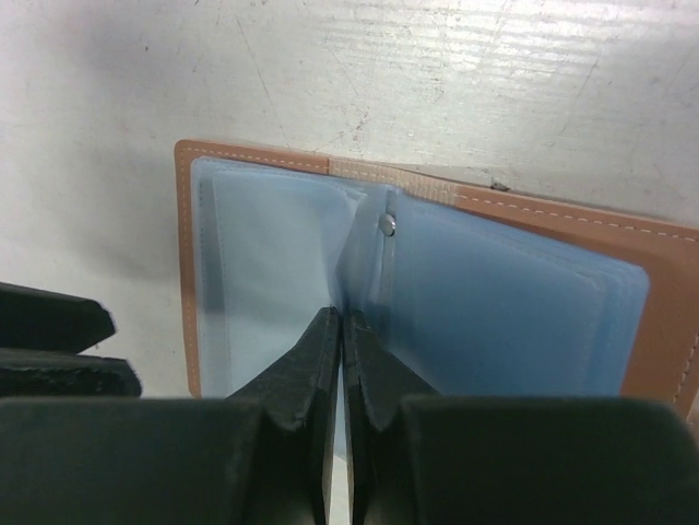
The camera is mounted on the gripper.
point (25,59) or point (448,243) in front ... Point (448,243)
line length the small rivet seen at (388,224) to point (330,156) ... 1.1 inches
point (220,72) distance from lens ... 5.9 inches
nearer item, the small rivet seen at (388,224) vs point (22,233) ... The small rivet seen at (388,224)
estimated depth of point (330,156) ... 5.6 inches
